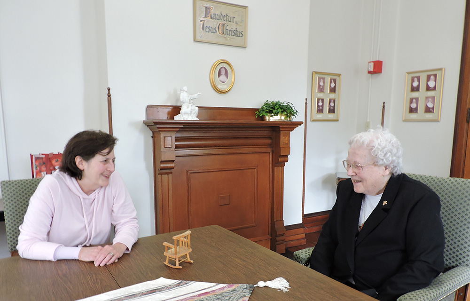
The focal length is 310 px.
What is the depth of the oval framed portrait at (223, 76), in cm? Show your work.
Edge pixels: (222, 59), (222, 94)
Real size: about 31.5 cm
Size in the image = 94 - 59 = 35 px
Depth = focal length * real size / size in the image = 310 * 31.5 / 35 = 279.0 cm
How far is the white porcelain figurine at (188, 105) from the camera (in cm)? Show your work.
Edge pixels: (186, 86), (186, 120)
Real size: about 27.5 cm
Size in the image = 120 - 86 = 34 px
Depth = focal length * real size / size in the image = 310 * 27.5 / 34 = 250.7 cm
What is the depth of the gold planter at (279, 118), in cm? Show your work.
Edge pixels: (263, 117), (291, 117)
Real size: about 27.1 cm
Size in the image = 291 - 263 = 28 px
Depth = focal length * real size / size in the image = 310 * 27.1 / 28 = 300.0 cm
